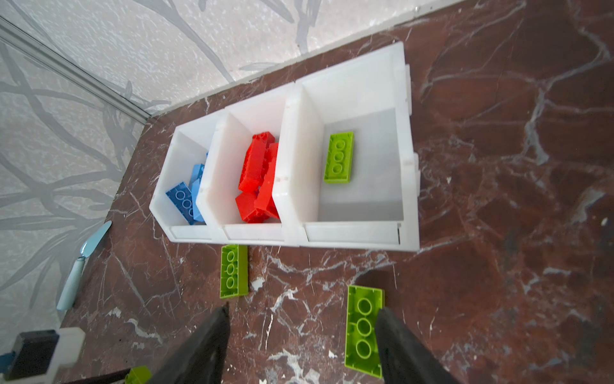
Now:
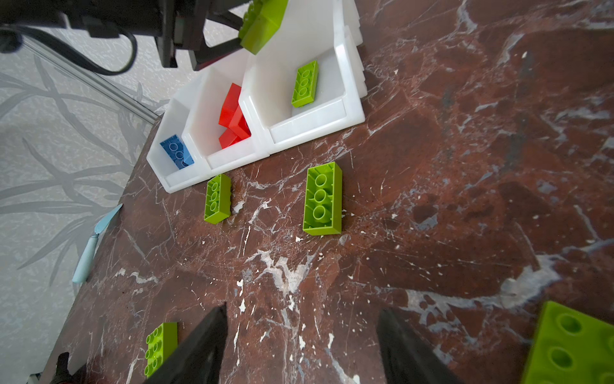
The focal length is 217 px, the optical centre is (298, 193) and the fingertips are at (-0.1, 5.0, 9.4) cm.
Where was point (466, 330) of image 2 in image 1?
out of view
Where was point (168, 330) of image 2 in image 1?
out of view
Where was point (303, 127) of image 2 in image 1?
[345, 237]
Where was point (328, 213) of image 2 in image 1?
[373, 352]
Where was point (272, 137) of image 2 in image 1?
[307, 235]
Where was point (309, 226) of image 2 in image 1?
[353, 363]
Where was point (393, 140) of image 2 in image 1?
[444, 270]
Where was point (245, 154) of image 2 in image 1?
[271, 239]
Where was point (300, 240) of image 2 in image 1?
[334, 357]
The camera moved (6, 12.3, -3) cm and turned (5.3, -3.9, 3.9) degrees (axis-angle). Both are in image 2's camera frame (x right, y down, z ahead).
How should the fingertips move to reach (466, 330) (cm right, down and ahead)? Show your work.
In image 1: out of view, so can't triangulate
Depth by eye ≈ 13.5 cm
Right of the camera ≈ 10.5 cm
Down from the camera ≈ 8.0 cm
Offset = (right, down, depth) - fingertips = (10.5, 8.0, 13.5) - (-0.1, 5.0, 9.4) = (10.6, 3.0, 4.1) cm
Between the fingers? no
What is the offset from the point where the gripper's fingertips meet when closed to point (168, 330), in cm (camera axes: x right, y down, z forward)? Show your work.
In image 1: out of view, so can't triangulate
Depth by eye ≈ 27.5 cm
Right of the camera ≈ -16.6 cm
Down from the camera ≈ 16.3 cm
Offset = (right, down, depth) - fingertips = (-16.6, 16.3, 27.5) - (-0.1, 5.0, 9.4) = (-16.5, 11.3, 18.1) cm
Between the fingers? no
